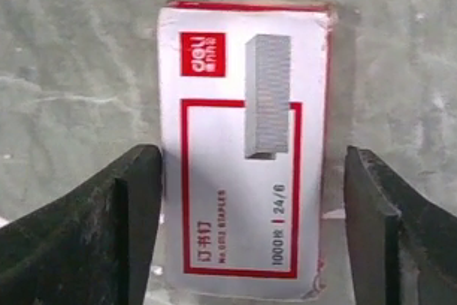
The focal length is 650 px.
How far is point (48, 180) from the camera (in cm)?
16.7
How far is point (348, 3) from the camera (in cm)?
15.2
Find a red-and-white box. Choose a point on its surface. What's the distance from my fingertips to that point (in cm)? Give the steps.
Where the fingertips would meet: pixel (251, 160), depth ≈ 14.9 cm
Red-and-white box: pixel (244, 51), depth ≈ 14.0 cm
Ahead = object depth − fingertip depth = 14.0 − 14.9 = -0.9 cm
Right of the fingertips ≈ -0.1 cm
Down from the fingertips ≈ -2.5 cm
Total distance = √(ahead² + right² + down²) = √((-0.9)² + (-0.1)² + (-2.5)²) = 2.7 cm
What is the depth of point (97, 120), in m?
0.162
